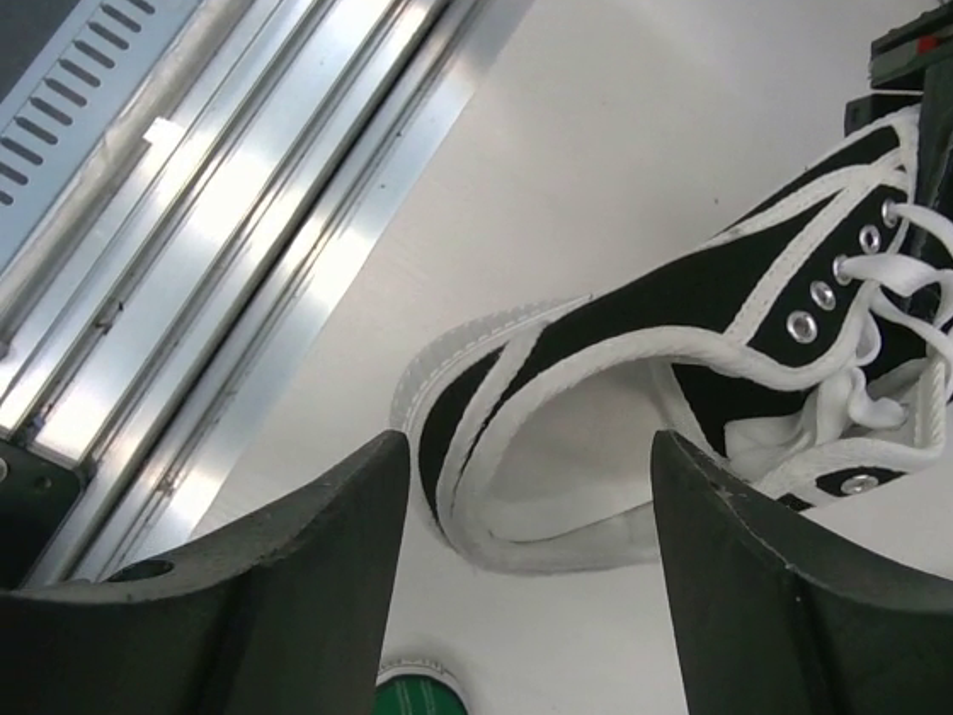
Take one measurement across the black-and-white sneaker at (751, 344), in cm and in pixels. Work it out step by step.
True span ≈ 7.6 cm
Edges: (704, 248), (829, 503)
Apparent span = √((829 − 704)² + (503 − 248)²) = 284 px
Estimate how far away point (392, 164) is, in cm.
34.8
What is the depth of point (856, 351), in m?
0.179
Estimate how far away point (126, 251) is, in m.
0.310
